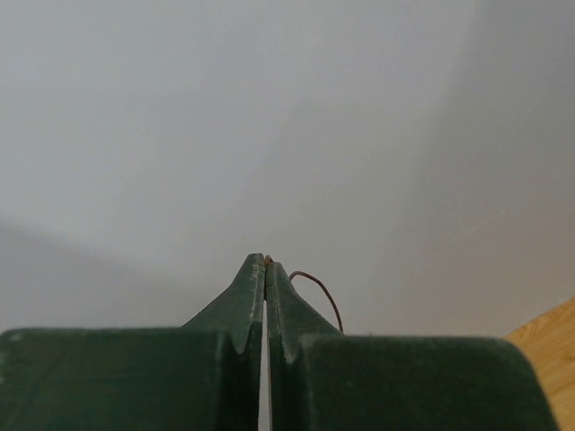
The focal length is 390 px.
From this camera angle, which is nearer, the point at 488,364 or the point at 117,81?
the point at 488,364

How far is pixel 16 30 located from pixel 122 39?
99 mm

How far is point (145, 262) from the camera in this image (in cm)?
49.0

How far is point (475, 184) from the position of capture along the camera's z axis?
0.565m

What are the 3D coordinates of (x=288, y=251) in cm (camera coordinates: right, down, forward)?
(0.1, 5.0, 53.8)

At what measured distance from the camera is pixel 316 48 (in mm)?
437

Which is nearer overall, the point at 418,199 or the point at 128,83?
the point at 128,83

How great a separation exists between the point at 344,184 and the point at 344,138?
0.061 m

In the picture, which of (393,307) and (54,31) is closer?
(54,31)

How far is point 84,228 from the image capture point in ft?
1.491

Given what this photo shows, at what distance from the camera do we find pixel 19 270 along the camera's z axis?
0.455 meters

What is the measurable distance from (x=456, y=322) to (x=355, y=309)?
0.618 feet

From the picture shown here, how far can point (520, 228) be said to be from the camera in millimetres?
611

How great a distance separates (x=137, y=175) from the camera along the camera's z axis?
0.445 meters

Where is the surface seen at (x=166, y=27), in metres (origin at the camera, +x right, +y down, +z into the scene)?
(-0.124, -0.193, 0.392)

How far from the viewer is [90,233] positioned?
1.505 feet

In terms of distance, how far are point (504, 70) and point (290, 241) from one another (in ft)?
1.147

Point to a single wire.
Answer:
(329, 295)
